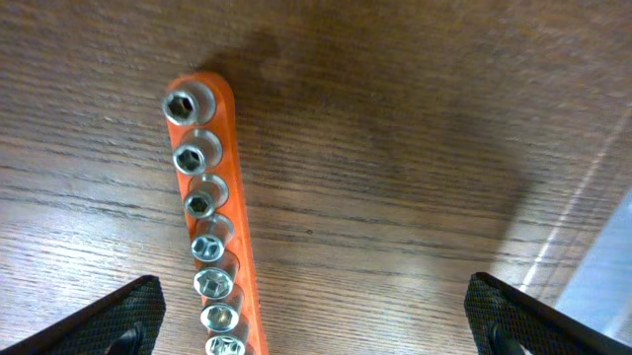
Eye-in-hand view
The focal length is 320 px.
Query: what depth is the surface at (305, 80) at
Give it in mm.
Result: ~93mm.
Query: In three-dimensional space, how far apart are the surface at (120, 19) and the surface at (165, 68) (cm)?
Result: ~1.6cm.
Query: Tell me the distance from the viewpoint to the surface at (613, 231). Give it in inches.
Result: ~4.4in.
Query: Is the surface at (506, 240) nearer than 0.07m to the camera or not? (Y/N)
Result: N.
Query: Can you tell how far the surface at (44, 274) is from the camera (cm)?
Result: ~11.6cm.
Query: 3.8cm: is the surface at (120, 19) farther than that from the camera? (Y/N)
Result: Y.
